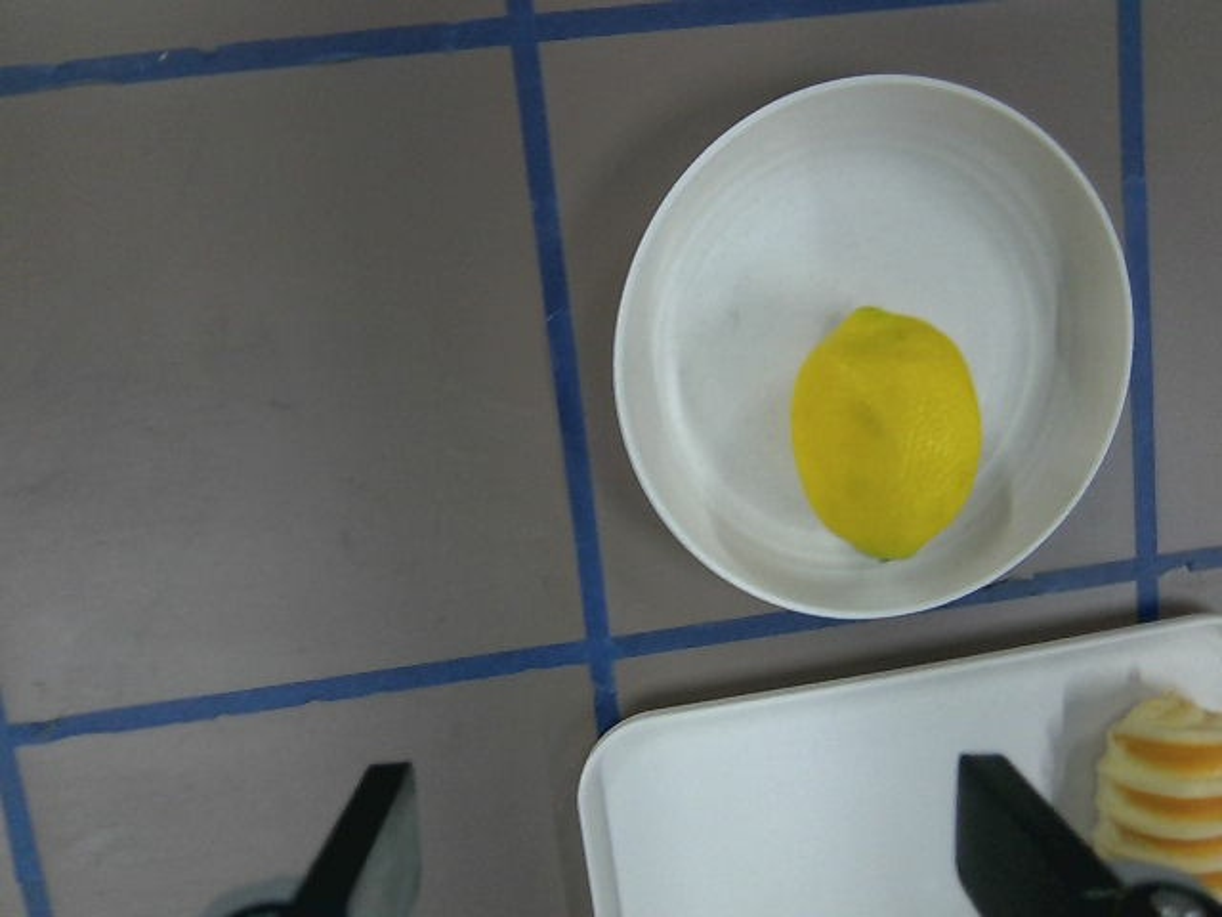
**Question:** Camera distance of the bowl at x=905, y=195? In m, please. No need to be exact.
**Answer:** 0.34 metres

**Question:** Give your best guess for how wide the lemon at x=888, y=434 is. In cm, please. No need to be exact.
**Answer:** 7 centimetres

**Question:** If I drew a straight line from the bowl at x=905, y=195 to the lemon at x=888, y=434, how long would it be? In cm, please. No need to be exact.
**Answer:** 11 centimetres

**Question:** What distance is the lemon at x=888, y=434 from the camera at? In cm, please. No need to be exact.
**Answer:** 29 centimetres

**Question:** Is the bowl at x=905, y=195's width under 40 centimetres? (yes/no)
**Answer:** yes

